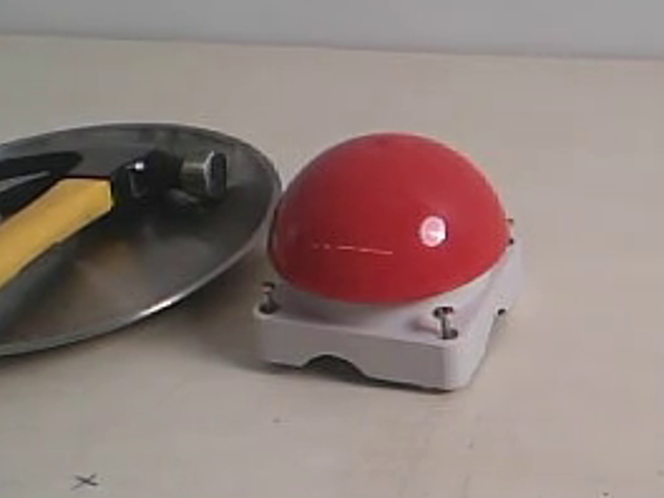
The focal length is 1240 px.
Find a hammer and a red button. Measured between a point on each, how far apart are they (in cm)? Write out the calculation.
Hammer: pixel (71, 189), depth ≈ 50.5 cm
Red button: pixel (388, 220), depth ≈ 43.5 cm
Offset across the image ≈ 13.5 cm
Depth offset = 50.5 − 43.5 = 7.0 cm
Distance = √(offset across the image² + depth offset²) = √(13.5² + 7.0²) = 15.2 cm
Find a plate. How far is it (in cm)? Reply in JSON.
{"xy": [137, 260], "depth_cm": 54.7}
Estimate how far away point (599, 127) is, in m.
0.623
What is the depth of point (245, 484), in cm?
41.2
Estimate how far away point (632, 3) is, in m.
0.684
